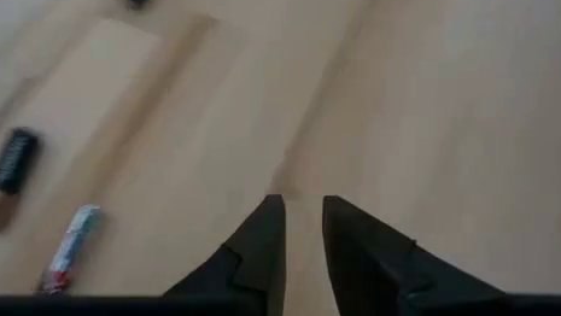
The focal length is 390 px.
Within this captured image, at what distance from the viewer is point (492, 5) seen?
0.749 ft

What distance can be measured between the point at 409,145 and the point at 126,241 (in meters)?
0.14

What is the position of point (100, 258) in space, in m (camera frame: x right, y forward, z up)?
(-0.081, 0.173, -0.045)

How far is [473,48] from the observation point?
0.22 metres

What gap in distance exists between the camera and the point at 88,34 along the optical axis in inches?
8.50

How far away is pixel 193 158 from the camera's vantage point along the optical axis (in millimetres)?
191

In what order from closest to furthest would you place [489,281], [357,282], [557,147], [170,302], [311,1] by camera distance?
[170,302], [357,282], [489,281], [557,147], [311,1]

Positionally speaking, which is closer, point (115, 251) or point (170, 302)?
point (170, 302)

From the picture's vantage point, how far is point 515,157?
19.5 cm

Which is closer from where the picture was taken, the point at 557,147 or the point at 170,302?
the point at 170,302

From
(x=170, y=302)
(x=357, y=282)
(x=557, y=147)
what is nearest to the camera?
(x=170, y=302)

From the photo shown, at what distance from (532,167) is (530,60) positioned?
0.207 feet

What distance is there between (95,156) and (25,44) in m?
0.09

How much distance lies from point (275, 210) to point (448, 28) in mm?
181

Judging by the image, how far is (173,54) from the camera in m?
0.21

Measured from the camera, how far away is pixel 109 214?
0.591 feet

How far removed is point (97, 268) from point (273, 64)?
13.2cm

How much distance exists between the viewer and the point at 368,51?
0.21 meters

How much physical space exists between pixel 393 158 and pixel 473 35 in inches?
3.59

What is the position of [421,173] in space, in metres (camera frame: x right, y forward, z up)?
(0.068, 0.191, -0.007)

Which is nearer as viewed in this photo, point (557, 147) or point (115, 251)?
point (115, 251)

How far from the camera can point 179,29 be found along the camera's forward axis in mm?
218

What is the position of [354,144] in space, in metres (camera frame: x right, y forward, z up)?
(0.036, 0.196, 0.007)
